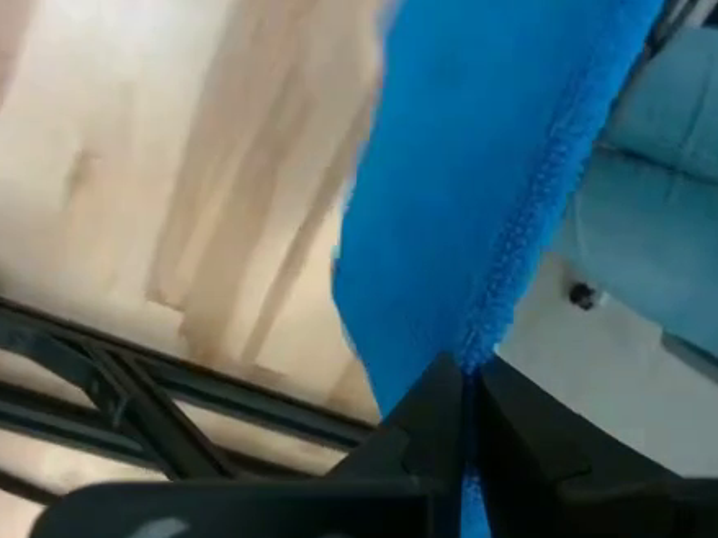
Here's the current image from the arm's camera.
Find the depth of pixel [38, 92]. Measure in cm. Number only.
31.8
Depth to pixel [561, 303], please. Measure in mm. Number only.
1234
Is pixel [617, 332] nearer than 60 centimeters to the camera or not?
no
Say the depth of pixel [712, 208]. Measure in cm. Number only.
60.7
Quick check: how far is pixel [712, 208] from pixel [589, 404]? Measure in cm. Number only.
85.4
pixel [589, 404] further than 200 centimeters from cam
no
